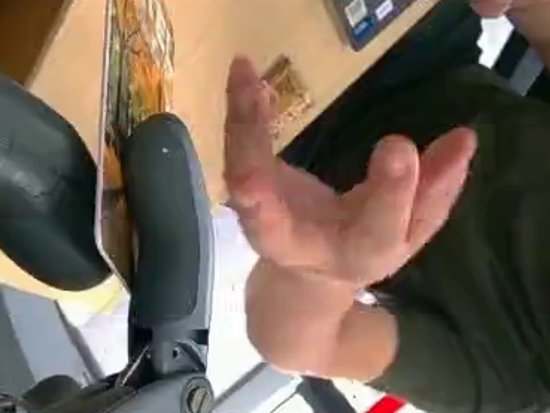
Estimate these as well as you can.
Find the distance between pixel (535, 236) and the camera.
A: 69.3 centimeters
B: 41.4 centimeters
Answer:
A
Give me the depth of pixel (526, 401).
A: 24.5 centimeters
B: 41.0 centimeters
C: 68.6 centimeters
Answer:
C
Not the pixel distance, the real one: how far is pixel (511, 397) from pixel (535, 236)?
A: 10.2 centimeters
B: 25.7 centimeters
C: 16.2 centimeters
D: 40.8 centimeters
Answer:
C
Tell me the distance between the camera and pixel (546, 306).
A: 43.2 centimeters
B: 166.0 centimeters
C: 67.6 centimeters
D: 106.0 centimeters
Answer:
C
Quick one: depth of pixel (511, 397)?
A: 161.7 centimeters
B: 105.1 centimeters
C: 68.3 centimeters
Answer:
C
In this picture, how far from the camera is pixel (450, 349)?
A: 102.0 centimeters
B: 67.8 centimeters
Answer:
B
Let me know the depth of pixel (513, 322).
A: 313.6 centimeters
B: 189.2 centimeters
C: 68.9 centimeters
D: 114.2 centimeters
Answer:
C
What's the distance between pixel (450, 349) and pixel (546, 306)?
A: 4.9 centimeters
B: 2.4 centimeters
C: 9.7 centimeters
Answer:
C
